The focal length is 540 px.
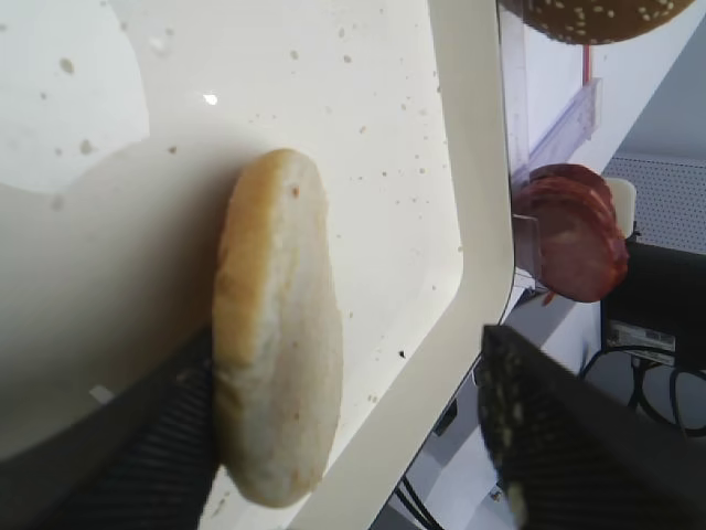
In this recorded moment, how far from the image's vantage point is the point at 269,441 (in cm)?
10.9

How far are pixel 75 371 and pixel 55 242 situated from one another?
0.031 m

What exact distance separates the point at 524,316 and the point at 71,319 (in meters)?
0.386

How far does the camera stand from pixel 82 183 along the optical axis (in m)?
0.118

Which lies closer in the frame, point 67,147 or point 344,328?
point 67,147

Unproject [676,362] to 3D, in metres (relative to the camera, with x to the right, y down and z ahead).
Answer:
(0.260, 0.100, 0.440)

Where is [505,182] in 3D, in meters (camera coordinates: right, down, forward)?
(0.069, -0.026, 0.246)

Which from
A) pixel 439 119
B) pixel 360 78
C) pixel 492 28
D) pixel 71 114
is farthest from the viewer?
pixel 439 119

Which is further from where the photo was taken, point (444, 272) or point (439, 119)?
point (444, 272)

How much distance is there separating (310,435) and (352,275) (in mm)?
82

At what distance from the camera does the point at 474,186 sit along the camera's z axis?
9.88 inches

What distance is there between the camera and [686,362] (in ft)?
1.422

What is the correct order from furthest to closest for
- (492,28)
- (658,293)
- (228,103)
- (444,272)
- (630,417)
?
(658,293) > (444,272) > (492,28) > (228,103) > (630,417)

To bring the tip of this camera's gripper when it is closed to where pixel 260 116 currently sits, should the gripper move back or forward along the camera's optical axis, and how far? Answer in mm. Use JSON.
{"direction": "forward", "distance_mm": 32}

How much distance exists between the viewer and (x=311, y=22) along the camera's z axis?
6.35 inches

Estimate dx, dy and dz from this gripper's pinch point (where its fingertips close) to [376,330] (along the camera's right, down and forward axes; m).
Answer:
(0.008, 0.010, 0.106)

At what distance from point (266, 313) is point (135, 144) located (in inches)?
2.10

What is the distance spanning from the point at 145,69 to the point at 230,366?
70 millimetres

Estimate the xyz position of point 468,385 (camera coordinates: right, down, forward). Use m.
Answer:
(0.102, 0.131, 0.484)

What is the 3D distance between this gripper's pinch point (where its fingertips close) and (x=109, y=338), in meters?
0.061

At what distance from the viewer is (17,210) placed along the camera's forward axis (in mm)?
109

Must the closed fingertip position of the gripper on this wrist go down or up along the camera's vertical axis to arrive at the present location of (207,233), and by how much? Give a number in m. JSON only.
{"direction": "up", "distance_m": 0.029}

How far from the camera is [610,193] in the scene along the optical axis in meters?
0.284

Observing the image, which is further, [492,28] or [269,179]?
[492,28]

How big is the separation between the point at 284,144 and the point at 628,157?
2.107m

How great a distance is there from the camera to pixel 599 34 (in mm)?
209

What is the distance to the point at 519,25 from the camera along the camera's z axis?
0.715 feet
